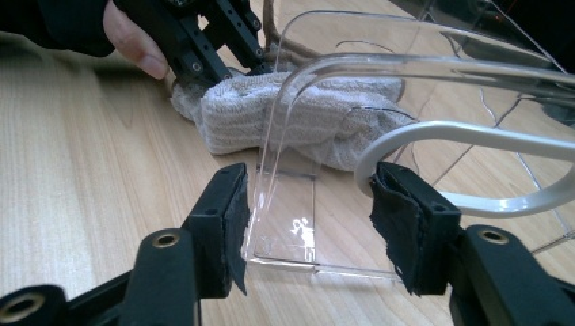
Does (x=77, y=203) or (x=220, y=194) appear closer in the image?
(x=220, y=194)

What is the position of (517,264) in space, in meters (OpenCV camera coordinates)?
(0.044, 0.020, 0.056)

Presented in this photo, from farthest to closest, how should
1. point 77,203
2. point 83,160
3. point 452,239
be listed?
point 83,160 > point 77,203 > point 452,239

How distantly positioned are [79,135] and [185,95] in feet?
0.285

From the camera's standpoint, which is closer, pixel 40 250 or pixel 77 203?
pixel 40 250

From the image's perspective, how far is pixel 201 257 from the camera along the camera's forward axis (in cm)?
7.1

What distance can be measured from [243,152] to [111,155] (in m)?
0.097

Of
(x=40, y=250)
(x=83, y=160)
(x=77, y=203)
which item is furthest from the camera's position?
(x=83, y=160)

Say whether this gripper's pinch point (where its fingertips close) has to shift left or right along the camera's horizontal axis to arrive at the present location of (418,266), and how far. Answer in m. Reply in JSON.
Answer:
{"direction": "right", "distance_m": 0.025}

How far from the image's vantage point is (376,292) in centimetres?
18.6

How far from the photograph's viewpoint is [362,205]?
0.749ft

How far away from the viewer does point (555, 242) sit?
9.39 inches

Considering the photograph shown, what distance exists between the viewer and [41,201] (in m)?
0.185

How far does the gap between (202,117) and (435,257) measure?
17.4 cm

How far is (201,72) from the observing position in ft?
0.640

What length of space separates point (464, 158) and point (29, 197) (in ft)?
1.169

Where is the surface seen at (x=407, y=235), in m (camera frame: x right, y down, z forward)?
(0.033, 0.020, 0.080)

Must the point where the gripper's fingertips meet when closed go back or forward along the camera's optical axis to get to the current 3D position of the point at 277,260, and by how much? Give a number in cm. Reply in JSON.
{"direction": "forward", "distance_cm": 7.5}

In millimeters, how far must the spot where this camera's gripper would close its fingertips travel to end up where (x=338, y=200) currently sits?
121

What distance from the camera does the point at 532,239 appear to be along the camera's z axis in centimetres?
23.7

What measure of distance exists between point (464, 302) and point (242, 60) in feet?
0.687

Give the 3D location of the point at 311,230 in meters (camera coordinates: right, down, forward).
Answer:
(0.017, 0.047, 0.206)

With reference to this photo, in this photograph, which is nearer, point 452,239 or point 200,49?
point 452,239

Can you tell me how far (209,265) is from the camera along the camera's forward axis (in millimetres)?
73

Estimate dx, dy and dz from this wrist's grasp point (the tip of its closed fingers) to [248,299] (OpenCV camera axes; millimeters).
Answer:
(-31, 72, 57)

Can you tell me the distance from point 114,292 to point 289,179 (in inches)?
6.78

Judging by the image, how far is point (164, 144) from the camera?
0.231 metres
